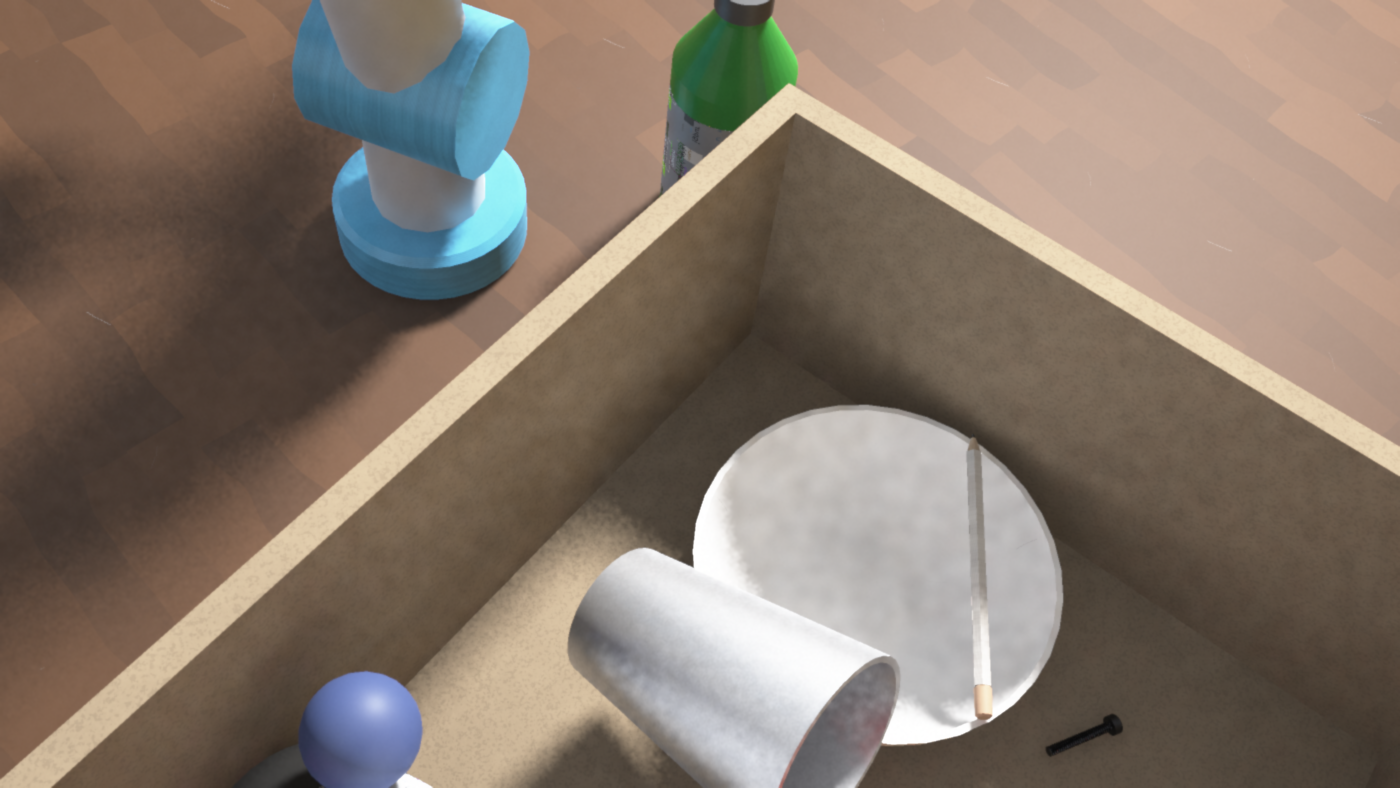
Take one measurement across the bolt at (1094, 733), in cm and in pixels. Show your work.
Real size: about 3.8 cm
Endpoints: (1050, 756), (1120, 721)
Apparent size = sqrt((1120 - 1050)^2 + (756 - 721)^2) = 78 px
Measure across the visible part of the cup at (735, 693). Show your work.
Real size: about 13.4 cm
Endpoints: (572, 621), (874, 756)
Apparent size = sqrt((874 - 572)^2 + (756 - 621)^2) = 331 px
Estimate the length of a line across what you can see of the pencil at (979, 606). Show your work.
Real size: about 13.4 cm
Endpoints: (975, 438), (983, 719)
Apparent size = sqrt((983 - 975)^2 + (719 - 438)^2) = 281 px
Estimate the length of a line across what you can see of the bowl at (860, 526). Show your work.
Real size: about 17.0 cm
Endpoints: (760, 432), (1028, 686)
Apparent size = sqrt((1028 - 760)^2 + (686 - 432)^2) = 369 px
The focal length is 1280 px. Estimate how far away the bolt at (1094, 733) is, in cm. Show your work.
Distance from the camera = focal length * real size / apparent size = 1280 * 3.8 / 78 = 62.4 cm
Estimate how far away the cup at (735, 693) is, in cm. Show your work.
Distance from the camera = focal length * real size / apparent size = 1280 * 13.4 / 331 = 51.8 cm
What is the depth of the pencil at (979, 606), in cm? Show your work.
Distance from the camera = focal length * real size / apparent size = 1280 * 13.4 / 281 = 61.0 cm
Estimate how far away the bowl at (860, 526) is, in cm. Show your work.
Distance from the camera = focal length * real size / apparent size = 1280 * 17.0 / 369 = 59.0 cm
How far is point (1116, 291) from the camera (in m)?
0.53
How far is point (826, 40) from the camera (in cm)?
85.9
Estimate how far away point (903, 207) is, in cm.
57.1
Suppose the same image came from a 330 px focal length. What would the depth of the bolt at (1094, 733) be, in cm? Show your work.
Distance from the camera = focal length * real size / apparent size = 330 * 3.8 / 78 = 16.1 cm
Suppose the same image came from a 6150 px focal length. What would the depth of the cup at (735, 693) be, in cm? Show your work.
Distance from the camera = focal length * real size / apparent size = 6150 * 13.4 / 331 = 249.0 cm
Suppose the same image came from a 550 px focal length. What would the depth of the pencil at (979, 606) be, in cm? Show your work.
Distance from the camera = focal length * real size / apparent size = 550 * 13.4 / 281 = 26.2 cm
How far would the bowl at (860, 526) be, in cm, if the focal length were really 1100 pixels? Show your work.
Distance from the camera = focal length * real size / apparent size = 1100 * 17.0 / 369 = 50.7 cm
